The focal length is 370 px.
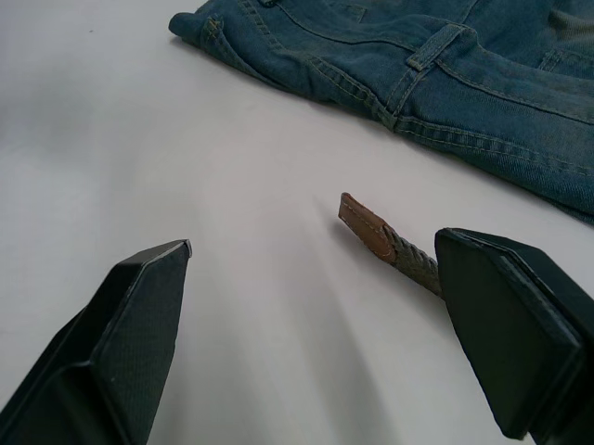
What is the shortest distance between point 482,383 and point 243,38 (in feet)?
0.958

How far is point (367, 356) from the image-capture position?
153mm

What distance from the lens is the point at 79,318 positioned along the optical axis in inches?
2.43

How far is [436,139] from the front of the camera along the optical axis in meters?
0.229

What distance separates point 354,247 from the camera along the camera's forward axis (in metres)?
0.187

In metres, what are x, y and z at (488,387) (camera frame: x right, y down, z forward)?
(0.039, 0.034, 0.073)

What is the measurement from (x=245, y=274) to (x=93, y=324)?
12.0 cm

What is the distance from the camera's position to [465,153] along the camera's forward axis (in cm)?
22.5

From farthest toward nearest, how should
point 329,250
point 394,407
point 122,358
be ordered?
point 329,250, point 394,407, point 122,358

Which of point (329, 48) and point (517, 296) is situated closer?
point (517, 296)

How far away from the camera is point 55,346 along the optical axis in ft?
0.191

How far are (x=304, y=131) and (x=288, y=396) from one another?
0.164 meters

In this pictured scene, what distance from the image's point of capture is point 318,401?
144mm

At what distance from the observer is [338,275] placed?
0.177m

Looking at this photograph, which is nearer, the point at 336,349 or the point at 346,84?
the point at 336,349

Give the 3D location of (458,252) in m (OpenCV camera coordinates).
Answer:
(0.038, 0.008, 0.085)

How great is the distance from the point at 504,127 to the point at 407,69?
7.3 cm

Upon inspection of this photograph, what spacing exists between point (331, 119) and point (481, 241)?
0.188 metres

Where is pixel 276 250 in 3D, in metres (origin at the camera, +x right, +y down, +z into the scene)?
(-0.011, 0.016, 0.188)

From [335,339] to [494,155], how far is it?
14.8 cm

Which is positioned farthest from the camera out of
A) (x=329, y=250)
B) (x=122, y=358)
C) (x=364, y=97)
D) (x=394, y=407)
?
(x=364, y=97)

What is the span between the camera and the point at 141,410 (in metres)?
0.069
